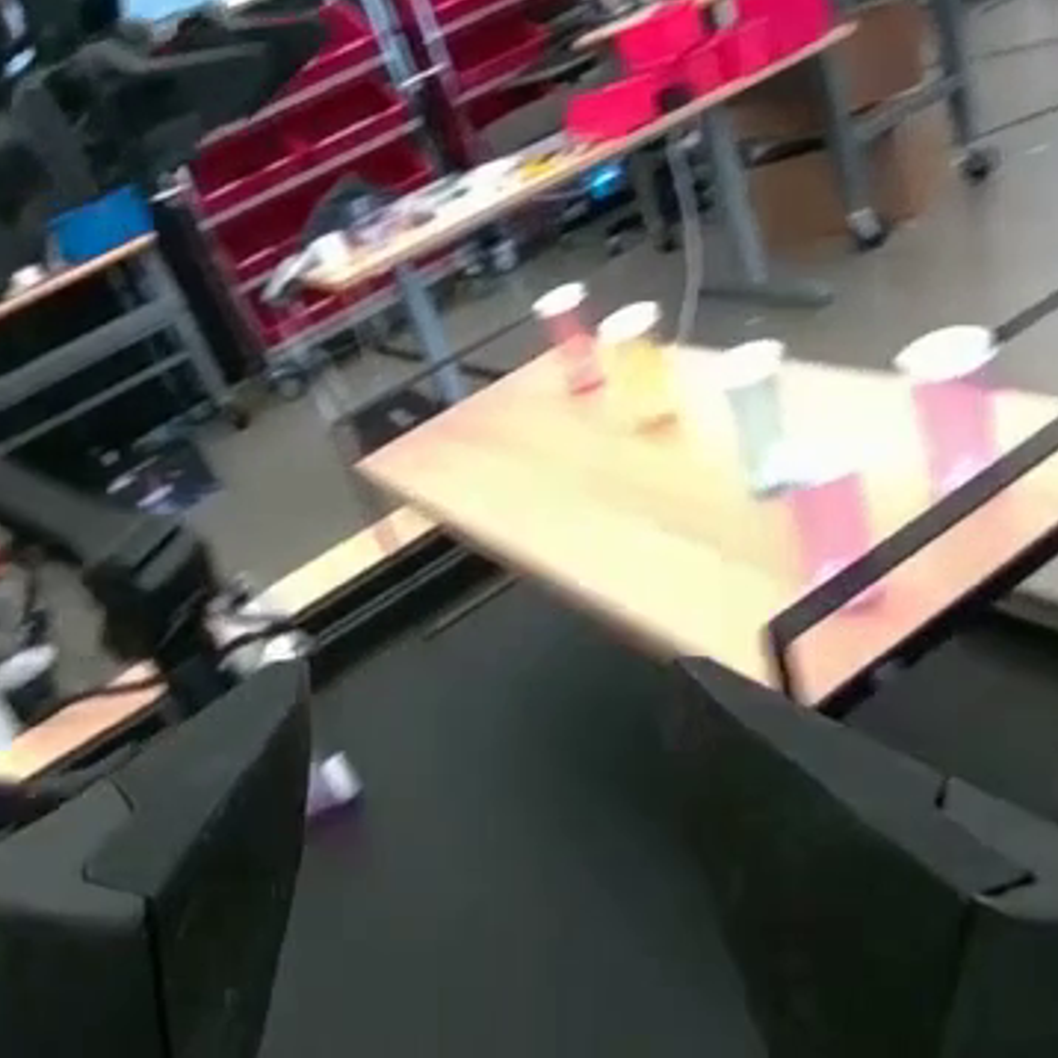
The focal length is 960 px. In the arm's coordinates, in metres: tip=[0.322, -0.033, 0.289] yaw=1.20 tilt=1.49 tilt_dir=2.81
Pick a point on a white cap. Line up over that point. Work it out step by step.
White cap: at (953, 350)
Where the gripper would land: below the picture
Gap right in the picture ~ 0.161 m
Gap up in the picture ~ 0.241 m
Picture right, in the arm's axes = (cos(yaw), sin(yaw)) = (cos(1.20), sin(1.20)) = (0.362, 0.932)
Picture up, in the arm's axes = (-sin(yaw), cos(yaw)) = (-0.932, 0.362)
Move = gap right * picture right + gap up * picture up = 0.161 * (0.362, 0.932) + 0.241 * (-0.932, 0.362) = (-0.166, 0.237) m
New position = tip + move = (0.322, -0.033) + (-0.166, 0.237) = (0.156, 0.204) m
Distance to move = sqrt((-0.166)**2 + 0.237**2) = 0.289 m
Already lined up (within 0.02 m)? 0.289 >= 0.02, so no
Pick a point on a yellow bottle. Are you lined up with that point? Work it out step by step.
Yellow bottle: at (642, 397)
Where the gripper would land: below the picture
Gap right in the picture ~ 0.074 m
Gap up in the picture ~ 0.415 m
Picture right, in the arm's axes = (cos(yaw), sin(yaw)) = (cos(1.20), sin(1.20)) = (0.362, 0.932)
Picture up, in the arm's axes = (-sin(yaw), cos(yaw)) = (-0.932, 0.362)
Move = gap right * picture right + gap up * picture up = 0.074 * (0.362, 0.932) + 0.415 * (-0.932, 0.362) = (-0.360, 0.219) m
New position = tip + move = (0.322, -0.033) + (-0.360, 0.219) = (-0.038, 0.186) m
Distance to move = sqrt((-0.360)**2 + 0.219**2) = 0.421 m
Lined up (within 0.02 m)? 0.421 >= 0.02, so no
